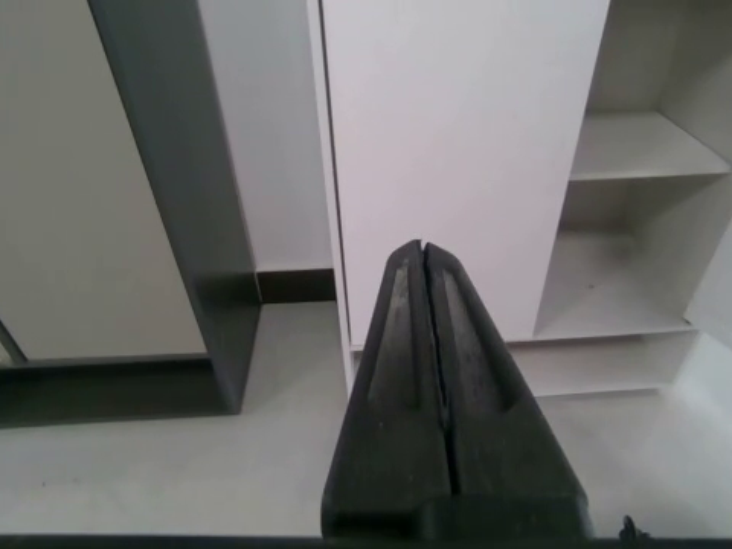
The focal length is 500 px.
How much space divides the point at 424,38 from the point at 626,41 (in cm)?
38.2

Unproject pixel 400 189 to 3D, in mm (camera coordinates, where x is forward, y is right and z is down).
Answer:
(501, 34, -85)

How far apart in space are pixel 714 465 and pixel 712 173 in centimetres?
37.4

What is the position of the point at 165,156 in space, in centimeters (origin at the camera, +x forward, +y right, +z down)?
(51.6, -20.4, -12.0)

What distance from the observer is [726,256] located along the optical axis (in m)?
0.564

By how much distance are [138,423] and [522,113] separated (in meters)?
0.647

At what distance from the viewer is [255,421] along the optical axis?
70.9 cm

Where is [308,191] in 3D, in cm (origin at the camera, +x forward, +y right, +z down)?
(78.5, -8.9, -12.9)

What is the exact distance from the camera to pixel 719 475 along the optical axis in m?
0.613

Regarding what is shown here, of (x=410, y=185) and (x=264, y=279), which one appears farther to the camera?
(x=264, y=279)

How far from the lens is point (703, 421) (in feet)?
2.210

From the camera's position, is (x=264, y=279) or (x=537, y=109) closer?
(x=537, y=109)

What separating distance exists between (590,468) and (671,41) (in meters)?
0.568

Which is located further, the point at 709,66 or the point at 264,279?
the point at 264,279

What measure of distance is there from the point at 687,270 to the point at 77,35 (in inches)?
28.20

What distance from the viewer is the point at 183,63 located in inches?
22.59

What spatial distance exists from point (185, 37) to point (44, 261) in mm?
295

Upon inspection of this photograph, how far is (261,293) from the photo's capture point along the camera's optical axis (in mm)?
896

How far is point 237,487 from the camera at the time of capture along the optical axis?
632 millimetres

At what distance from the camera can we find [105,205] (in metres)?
0.508

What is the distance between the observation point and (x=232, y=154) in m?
0.750
